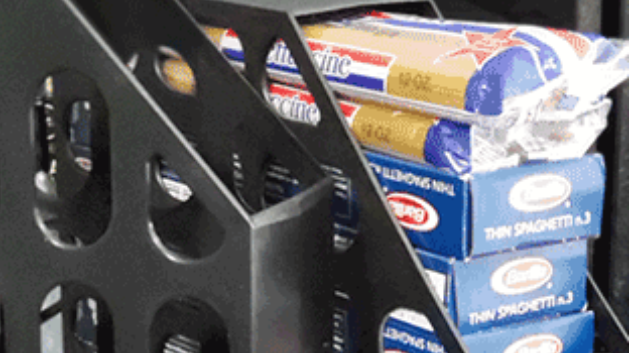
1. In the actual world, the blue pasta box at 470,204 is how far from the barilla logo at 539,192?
approximately 53 millimeters
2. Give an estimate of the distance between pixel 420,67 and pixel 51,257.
approximately 238 millimeters
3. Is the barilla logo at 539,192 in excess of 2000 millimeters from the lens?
no
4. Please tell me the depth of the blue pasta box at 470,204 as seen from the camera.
approximately 1157 millimeters
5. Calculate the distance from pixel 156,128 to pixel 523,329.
approximately 254 millimeters
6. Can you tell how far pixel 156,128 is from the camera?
approximately 1107 millimeters
